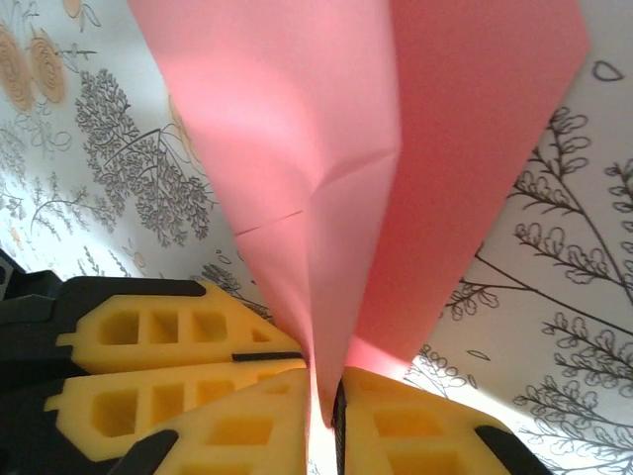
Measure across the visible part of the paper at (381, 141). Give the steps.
True span: about 9.7 cm
Endpoints: (225, 211), (584, 51)
Span in the image = sqrt((584 - 225)^2 + (211 - 51)^2) = 393 px
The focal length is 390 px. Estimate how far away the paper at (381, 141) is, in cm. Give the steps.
Depth = focal length * true span / span in the image = 390 * 9.7 / 393 = 9.6 cm
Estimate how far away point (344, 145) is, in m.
0.088
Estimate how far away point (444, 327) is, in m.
0.091
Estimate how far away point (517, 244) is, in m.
0.075
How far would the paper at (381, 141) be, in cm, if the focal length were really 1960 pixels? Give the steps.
Depth = focal length * true span / span in the image = 1960 * 9.7 / 393 = 48.4 cm
